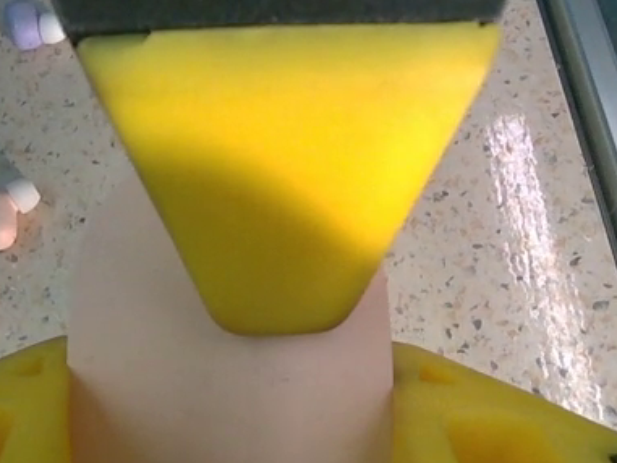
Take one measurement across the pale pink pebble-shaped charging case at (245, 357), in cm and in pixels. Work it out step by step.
Physical size ~ 3.8 cm
Opposite edges: (68, 357), (391, 357)
Size in the image = 391 - 68 = 323 px
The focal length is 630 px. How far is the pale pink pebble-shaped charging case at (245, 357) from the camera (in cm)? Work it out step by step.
Depth = focal length * physical size / size in the image = 630 * 3.8 / 323 = 7.4 cm
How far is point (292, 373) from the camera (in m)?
0.072
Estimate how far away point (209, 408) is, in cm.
7.2
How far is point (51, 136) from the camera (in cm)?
23.7
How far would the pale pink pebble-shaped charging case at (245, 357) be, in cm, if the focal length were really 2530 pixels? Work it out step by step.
Depth = focal length * physical size / size in the image = 2530 * 3.8 / 323 = 29.8 cm
